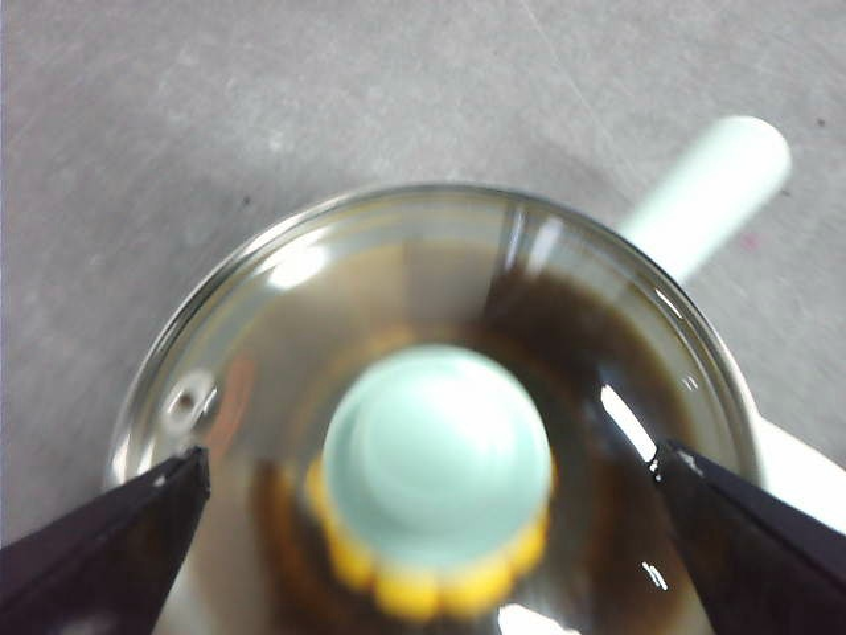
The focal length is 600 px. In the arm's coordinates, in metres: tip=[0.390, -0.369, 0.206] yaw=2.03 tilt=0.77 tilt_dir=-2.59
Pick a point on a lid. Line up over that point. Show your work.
Lid: at (398, 369)
Where the gripper would land: (437, 462)
Gap right in the picture ~ -0.007 m
Gap up in the picture ~ 0.017 m
Picture right, in the arm's axes = (cos(yaw), sin(yaw)) = (cos(2.03), sin(2.03)) = (-0.443, 0.896)
Picture up, in the arm's axes = (-sin(yaw), cos(yaw)) = (-0.896, -0.443)
Move = gap right * picture right + gap up * picture up = -0.007 * (-0.443, 0.896) + 0.017 * (-0.896, -0.443) = (-0.012, -0.014) m
Goal = tip + move = (0.390, -0.369) + (-0.012, -0.014) = (0.378, -0.383) m
Length of the move = sqrt((-0.012)**2 + (-0.014)**2) = 0.018 m
Lined up before the move (within 0.02 m)? 0.018 < 0.02, so yes
